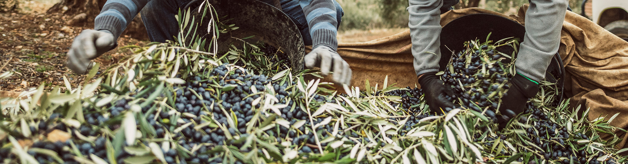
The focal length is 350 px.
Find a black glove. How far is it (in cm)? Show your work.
Position in the image: (516, 98)
Edge pixels: (499, 127), (529, 79)
Apparent span = √((529 - 499)² + (127 - 79)²) = 57 px
Actual span ≈ 19.3 cm
Distance = focal length × actual span / apparent span = 350 × 19.3 / 57 = 118.5 cm
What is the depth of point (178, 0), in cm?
155.3
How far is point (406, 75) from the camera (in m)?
1.765
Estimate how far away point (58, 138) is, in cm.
69.0
